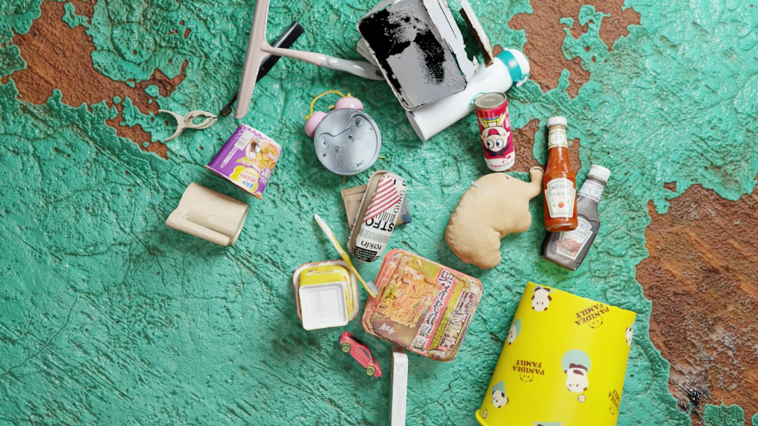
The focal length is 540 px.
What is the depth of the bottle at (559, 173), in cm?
97.1
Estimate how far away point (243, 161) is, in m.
0.89
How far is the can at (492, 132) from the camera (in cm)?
94.7
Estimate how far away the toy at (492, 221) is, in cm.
97.7
